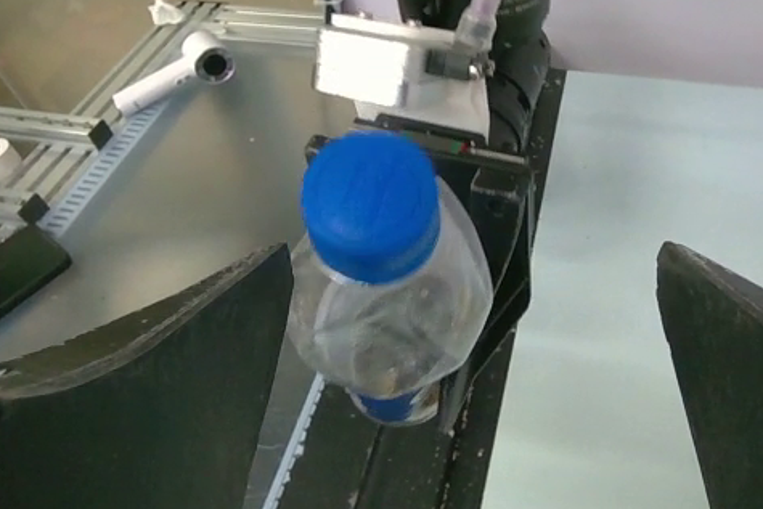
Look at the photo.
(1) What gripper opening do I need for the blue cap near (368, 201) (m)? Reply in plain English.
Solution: I'd say 0.029 m.
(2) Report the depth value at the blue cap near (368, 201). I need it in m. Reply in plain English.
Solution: Looks like 0.134 m.
